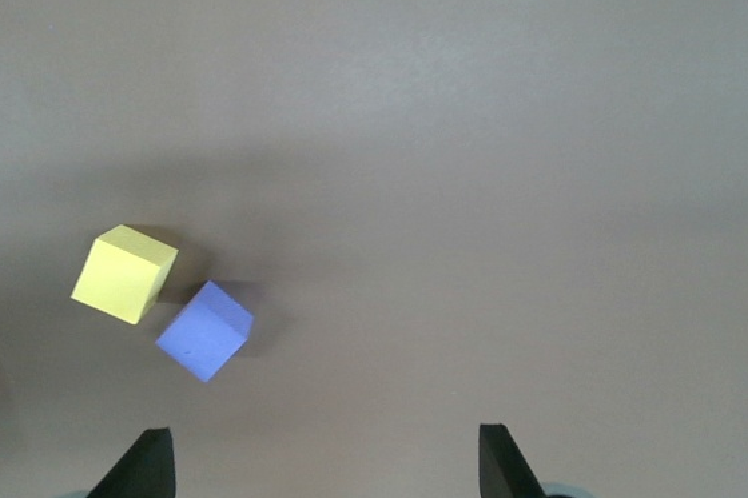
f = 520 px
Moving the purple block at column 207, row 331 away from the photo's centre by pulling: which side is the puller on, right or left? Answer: Left
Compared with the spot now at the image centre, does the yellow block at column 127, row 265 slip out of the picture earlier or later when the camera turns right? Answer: Earlier
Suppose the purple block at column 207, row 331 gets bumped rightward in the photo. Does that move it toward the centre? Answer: Yes
